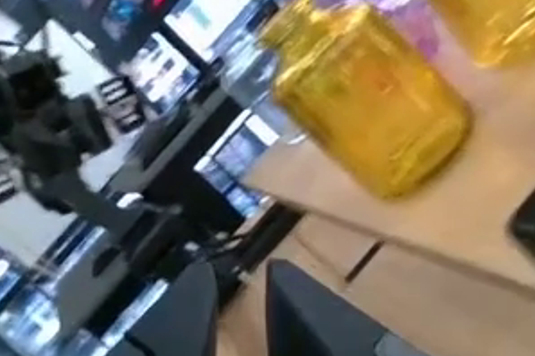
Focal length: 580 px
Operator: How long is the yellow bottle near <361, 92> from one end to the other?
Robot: 97 millimetres
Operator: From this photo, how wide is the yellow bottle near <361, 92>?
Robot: 57 millimetres
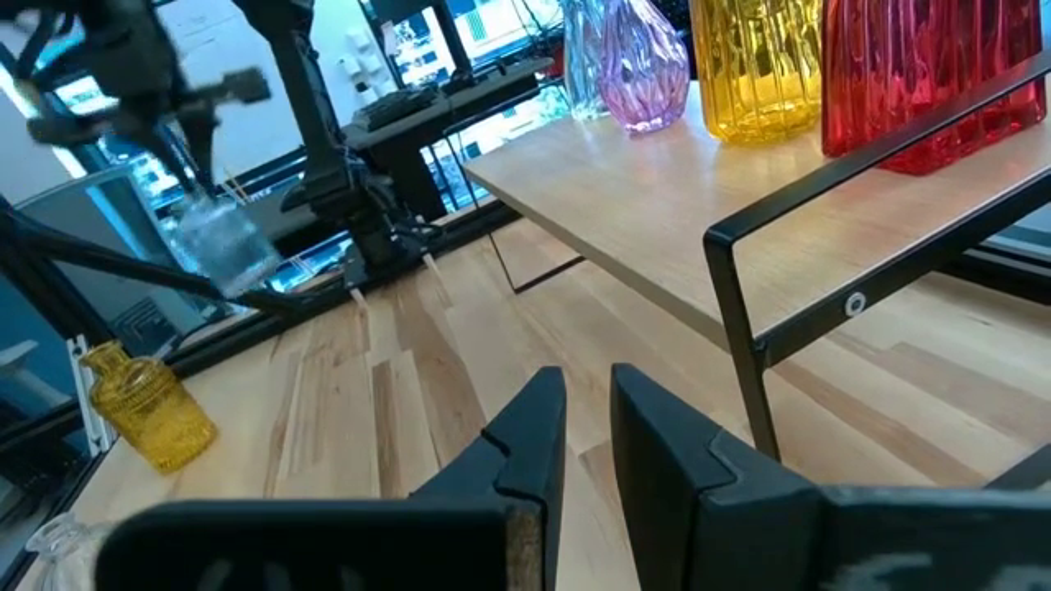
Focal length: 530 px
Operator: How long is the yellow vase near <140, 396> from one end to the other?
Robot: 131 millimetres
